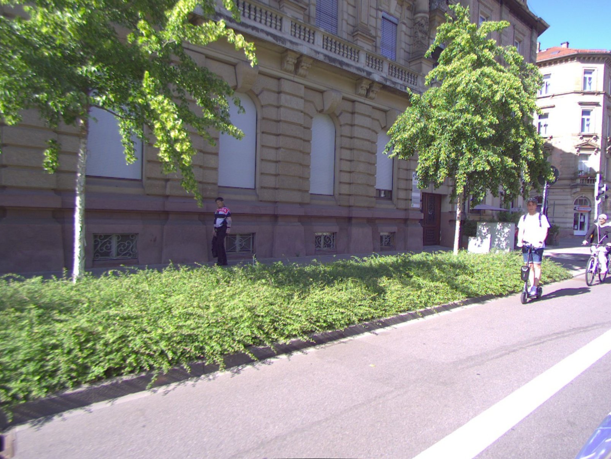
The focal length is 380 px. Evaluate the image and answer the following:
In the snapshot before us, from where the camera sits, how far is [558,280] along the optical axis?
1000cm

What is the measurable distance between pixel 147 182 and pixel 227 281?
538 centimetres

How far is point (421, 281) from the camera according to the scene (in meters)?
7.47

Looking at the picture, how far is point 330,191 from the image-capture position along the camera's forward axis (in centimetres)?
1392

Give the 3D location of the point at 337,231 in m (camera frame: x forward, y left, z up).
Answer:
(13.70, -1.15, -0.06)

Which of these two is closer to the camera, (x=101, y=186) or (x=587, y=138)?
(x=101, y=186)

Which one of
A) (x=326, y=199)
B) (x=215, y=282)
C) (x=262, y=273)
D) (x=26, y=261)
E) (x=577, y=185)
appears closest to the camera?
(x=215, y=282)

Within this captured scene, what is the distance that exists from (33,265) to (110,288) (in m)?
4.79

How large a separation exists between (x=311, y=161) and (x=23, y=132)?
805 centimetres

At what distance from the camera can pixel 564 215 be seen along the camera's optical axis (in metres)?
33.5

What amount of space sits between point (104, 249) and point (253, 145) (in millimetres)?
5083

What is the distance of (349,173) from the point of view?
1402 centimetres

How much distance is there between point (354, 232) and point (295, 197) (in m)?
2.92

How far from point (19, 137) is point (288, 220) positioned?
23.2 feet

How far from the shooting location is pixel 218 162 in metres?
11.3

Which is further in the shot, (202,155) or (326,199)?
(326,199)

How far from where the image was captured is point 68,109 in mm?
4838

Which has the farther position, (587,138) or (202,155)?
(587,138)

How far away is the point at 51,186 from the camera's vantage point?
837 centimetres

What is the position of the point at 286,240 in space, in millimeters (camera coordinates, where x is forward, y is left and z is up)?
(12132, 596, -325)

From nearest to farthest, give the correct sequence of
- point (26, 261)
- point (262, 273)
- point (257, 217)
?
point (262, 273)
point (26, 261)
point (257, 217)

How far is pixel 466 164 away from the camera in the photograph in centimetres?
993

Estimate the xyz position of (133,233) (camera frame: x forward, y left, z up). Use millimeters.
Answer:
(9704, 4337, -106)
